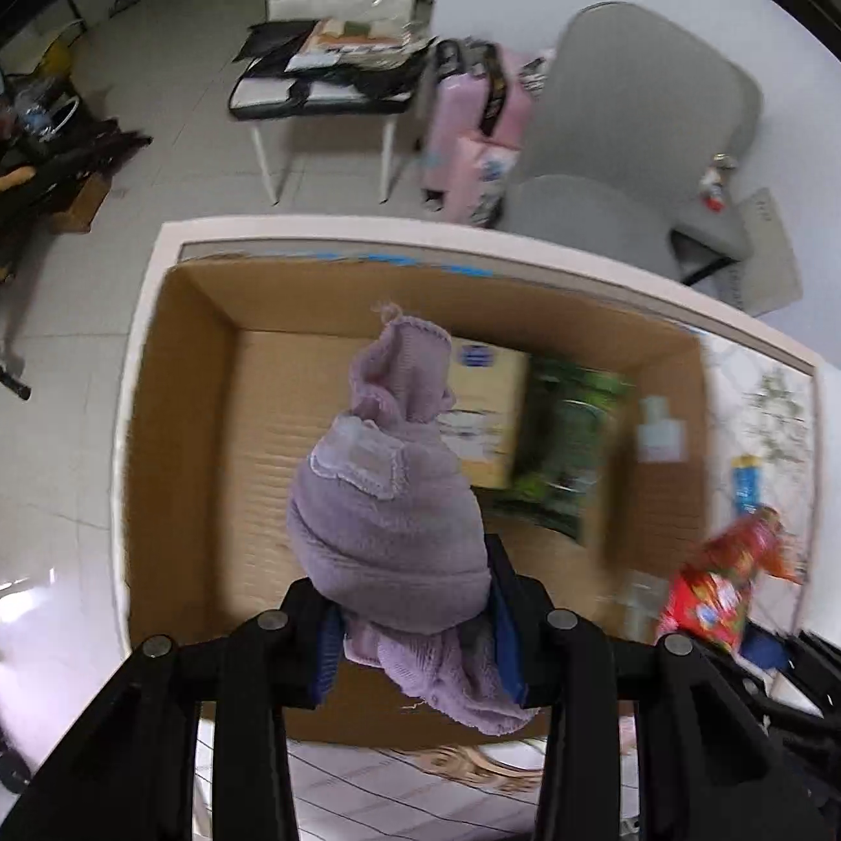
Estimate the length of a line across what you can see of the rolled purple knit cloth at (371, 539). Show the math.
Physical size: about 4.5 cm
Edges: (295, 557), (480, 514)
Apparent size = sqrt((480 - 295)^2 + (557 - 514)^2) = 190 px
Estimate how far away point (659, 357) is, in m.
0.25
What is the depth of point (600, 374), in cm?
26.9
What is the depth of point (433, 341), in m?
0.10
